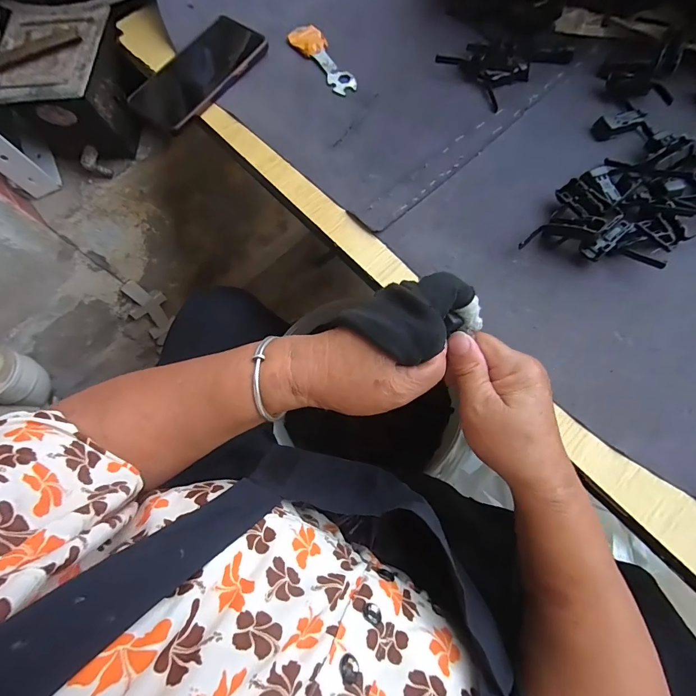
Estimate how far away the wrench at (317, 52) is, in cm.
44.3
